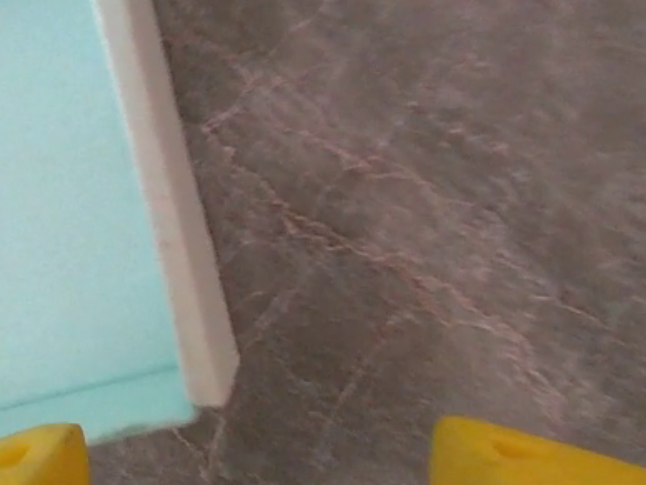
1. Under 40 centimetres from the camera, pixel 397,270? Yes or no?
yes
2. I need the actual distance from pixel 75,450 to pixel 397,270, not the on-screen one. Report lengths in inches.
They're about 3.3 inches apart.
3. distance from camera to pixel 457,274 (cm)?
I'd estimate 15.1 centimetres.
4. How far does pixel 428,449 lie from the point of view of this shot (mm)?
Roughly 153 millimetres from the viewpoint.
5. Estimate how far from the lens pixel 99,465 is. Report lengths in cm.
Its depth is about 15.1 centimetres.
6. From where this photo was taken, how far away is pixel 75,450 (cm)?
Pixel 75,450 sits about 8.8 centimetres away.
